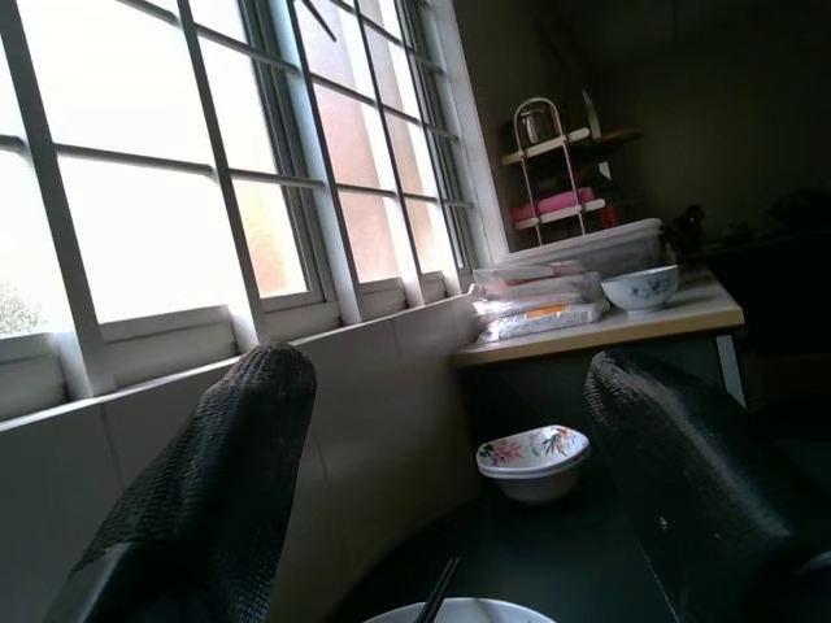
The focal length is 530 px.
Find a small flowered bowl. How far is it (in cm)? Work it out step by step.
Pixel: (534, 456)
Edge pixels: (490, 479), (590, 451)
Span in pixels = sqrt((590 - 490)^2 + (479 - 451)^2) = 104 px
Physical span: about 12.8 cm
Depth = focal length * physical span / span in pixels = 530 * 12.8 / 104 = 65.2 cm
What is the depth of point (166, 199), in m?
0.550
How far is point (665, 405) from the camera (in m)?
0.075
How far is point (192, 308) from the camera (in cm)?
54.8
